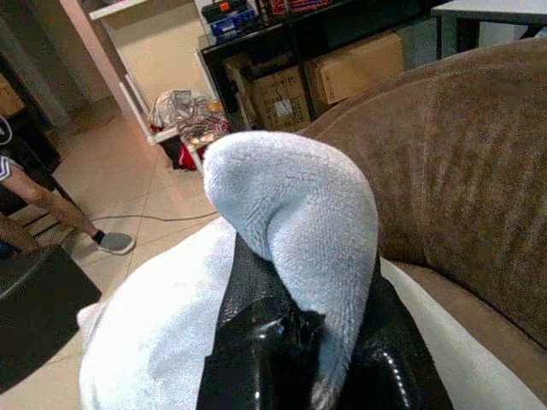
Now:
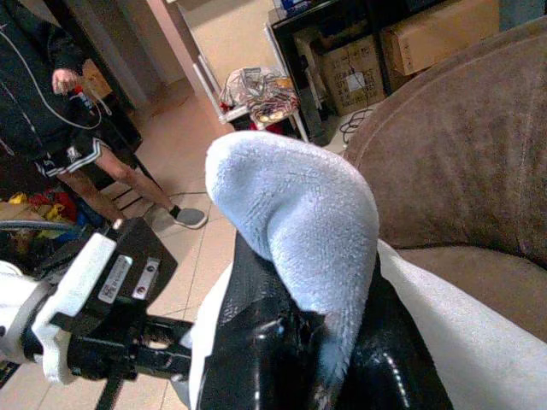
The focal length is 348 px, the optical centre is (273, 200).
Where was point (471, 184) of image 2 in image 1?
[383, 203]
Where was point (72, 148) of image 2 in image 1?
out of view
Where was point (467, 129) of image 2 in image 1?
[377, 155]
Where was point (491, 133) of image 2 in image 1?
[397, 159]
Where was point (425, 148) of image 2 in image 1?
hidden
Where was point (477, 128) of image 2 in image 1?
[385, 154]
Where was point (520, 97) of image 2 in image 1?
[418, 129]
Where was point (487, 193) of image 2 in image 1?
[397, 211]
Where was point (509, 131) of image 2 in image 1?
[411, 158]
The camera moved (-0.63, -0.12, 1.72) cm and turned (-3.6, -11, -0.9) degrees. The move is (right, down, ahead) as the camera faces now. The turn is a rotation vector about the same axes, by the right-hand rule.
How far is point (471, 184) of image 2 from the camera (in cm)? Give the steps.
Match in image 1: (383, 203)
Lens distortion: small
Without the rotation = (383, 203) rotated by (3.6, 11, 0.9) degrees = (463, 183)
Parallax in x = 463 - 471 = -8 px, too small to triangulate
Depth by eye ≈ 57.6 cm
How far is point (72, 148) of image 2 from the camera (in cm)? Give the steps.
Match in image 1: out of view, so can't triangulate
Depth by eye ≈ 152.2 cm
